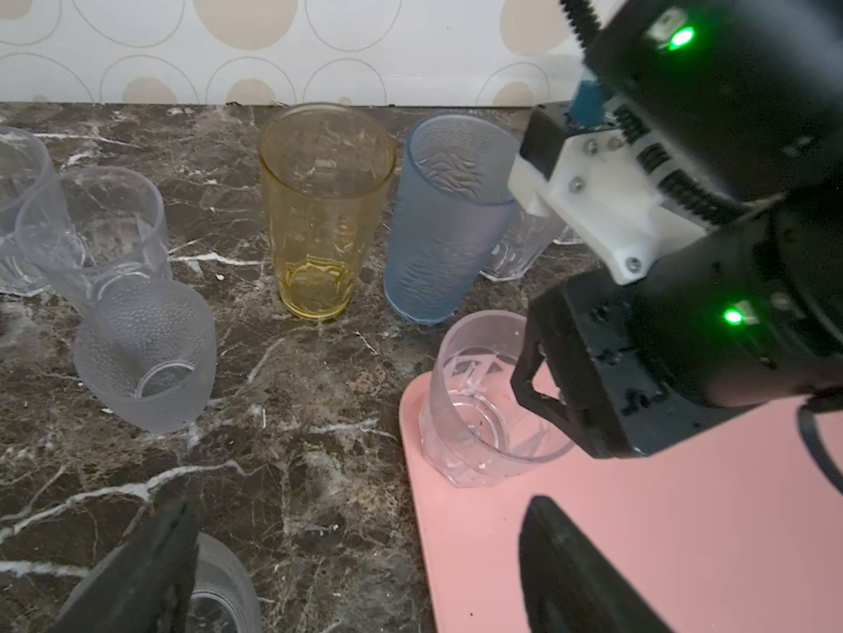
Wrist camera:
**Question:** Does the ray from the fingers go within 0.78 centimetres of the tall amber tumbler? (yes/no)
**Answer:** no

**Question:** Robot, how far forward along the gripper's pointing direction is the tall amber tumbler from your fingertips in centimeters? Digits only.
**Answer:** 18.4

